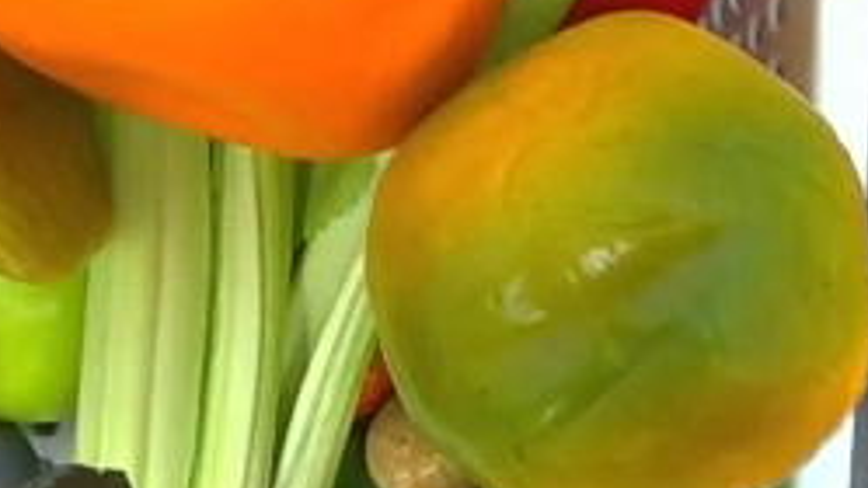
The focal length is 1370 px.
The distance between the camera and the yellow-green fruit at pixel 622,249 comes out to 143 millimetres.
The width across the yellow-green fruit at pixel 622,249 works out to 60 millimetres.
